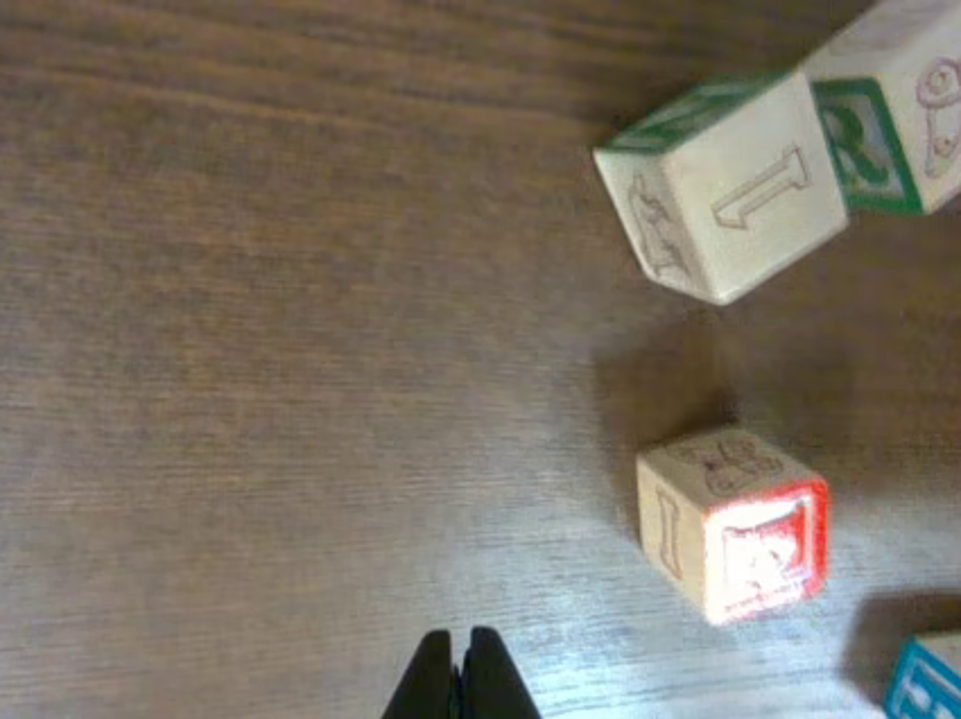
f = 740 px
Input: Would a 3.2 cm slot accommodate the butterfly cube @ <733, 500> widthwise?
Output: nope
